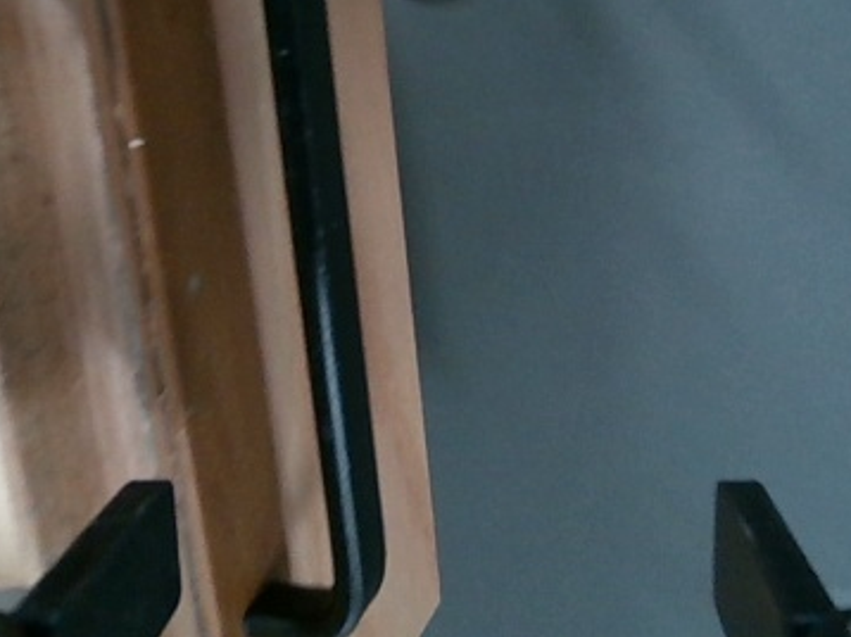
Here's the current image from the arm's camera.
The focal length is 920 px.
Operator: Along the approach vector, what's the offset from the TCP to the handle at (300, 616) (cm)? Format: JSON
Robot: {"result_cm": 3.6}
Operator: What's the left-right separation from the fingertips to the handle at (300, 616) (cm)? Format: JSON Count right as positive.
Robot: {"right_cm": -3.2}
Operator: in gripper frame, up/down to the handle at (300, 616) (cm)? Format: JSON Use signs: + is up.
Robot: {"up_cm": -4.5}
